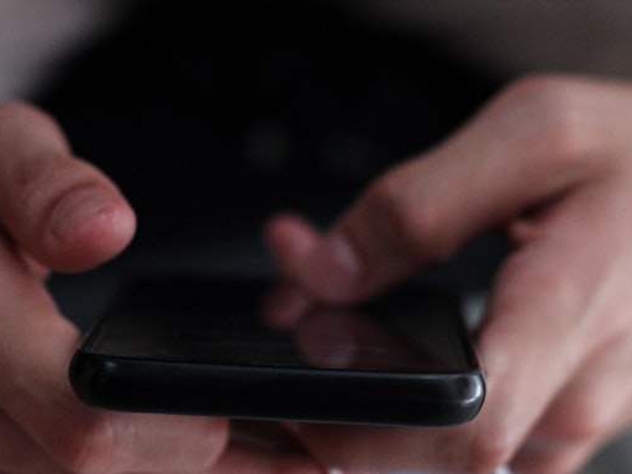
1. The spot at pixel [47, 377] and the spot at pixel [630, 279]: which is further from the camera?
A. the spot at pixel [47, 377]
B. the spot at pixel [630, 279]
B
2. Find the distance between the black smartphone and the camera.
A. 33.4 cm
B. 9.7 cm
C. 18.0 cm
A
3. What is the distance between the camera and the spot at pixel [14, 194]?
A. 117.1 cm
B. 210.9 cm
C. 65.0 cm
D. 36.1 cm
D
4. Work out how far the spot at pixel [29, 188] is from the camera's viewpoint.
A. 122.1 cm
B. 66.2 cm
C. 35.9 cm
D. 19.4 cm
C
